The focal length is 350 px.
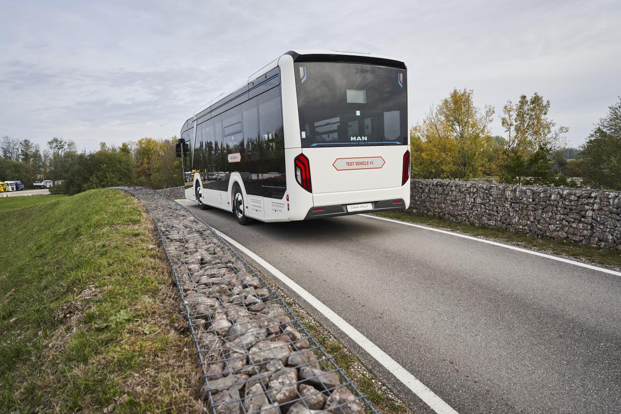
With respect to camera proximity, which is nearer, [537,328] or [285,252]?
[537,328]

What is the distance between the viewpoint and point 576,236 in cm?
681

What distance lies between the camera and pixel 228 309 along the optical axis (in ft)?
11.5

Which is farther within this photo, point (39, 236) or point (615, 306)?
point (39, 236)

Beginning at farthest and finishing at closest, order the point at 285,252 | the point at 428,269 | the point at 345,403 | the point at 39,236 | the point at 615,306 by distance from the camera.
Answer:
the point at 39,236
the point at 285,252
the point at 428,269
the point at 615,306
the point at 345,403

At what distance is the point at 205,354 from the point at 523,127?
4524cm

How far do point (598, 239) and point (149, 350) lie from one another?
753 centimetres

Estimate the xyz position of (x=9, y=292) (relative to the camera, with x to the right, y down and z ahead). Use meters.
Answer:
(-6.23, 1.77, 7.30)

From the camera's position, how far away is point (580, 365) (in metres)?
3.01

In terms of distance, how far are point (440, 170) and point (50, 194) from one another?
54999mm

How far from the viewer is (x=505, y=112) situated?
1581 inches

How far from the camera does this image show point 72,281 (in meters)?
5.09

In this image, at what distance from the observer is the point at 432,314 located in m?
4.01

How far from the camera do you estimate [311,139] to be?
690cm

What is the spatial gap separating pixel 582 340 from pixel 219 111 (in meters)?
9.99

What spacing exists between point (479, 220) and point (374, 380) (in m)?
7.03

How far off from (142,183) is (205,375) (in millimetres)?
70101

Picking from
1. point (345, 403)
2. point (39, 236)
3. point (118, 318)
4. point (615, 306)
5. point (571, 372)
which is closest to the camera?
point (345, 403)

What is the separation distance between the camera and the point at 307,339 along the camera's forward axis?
3004mm

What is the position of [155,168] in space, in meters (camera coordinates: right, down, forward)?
(-30.38, -7.56, 69.12)

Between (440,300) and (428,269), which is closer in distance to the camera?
(440,300)

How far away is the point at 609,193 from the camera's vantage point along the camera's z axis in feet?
20.8

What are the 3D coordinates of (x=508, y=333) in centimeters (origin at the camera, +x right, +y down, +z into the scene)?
(200, 128, 355)
